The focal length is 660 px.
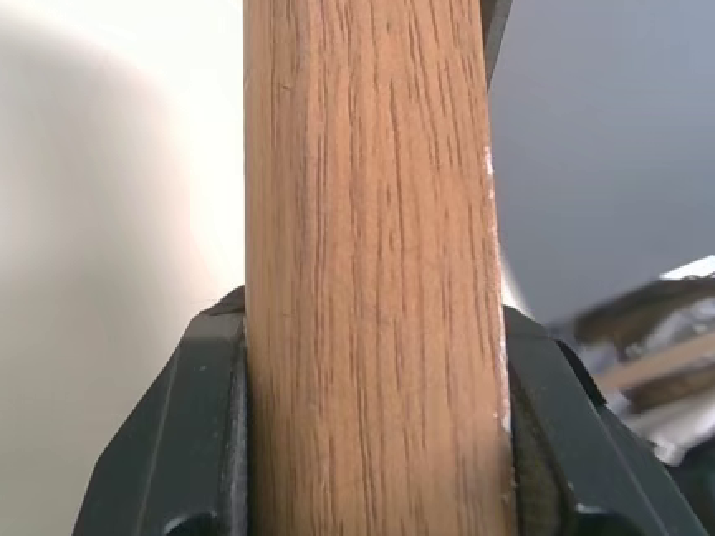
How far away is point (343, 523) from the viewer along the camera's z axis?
0.210 feet

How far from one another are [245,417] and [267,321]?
11 mm

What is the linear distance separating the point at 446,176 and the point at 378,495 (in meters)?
0.035

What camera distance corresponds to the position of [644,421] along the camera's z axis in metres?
1.250

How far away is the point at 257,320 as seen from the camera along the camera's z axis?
0.240 feet

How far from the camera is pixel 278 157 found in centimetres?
7.4

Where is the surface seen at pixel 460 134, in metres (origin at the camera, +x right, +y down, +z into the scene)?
(0.012, -0.015, 0.076)

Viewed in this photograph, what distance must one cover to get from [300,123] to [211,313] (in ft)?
0.091

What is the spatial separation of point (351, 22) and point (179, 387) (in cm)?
4.7

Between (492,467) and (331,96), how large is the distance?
0.043 m

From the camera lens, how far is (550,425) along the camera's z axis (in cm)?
6.4

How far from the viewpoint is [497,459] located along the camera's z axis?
0.066 meters

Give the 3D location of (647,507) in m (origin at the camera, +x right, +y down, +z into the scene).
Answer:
(0.025, 0.021, 0.058)

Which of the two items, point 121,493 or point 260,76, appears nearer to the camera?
point 121,493

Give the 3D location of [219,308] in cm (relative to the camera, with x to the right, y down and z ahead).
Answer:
(-1.8, 0.5, 8.6)

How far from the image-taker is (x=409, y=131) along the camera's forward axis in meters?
0.075

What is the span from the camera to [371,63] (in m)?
0.076

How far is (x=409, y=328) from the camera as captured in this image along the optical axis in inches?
2.70
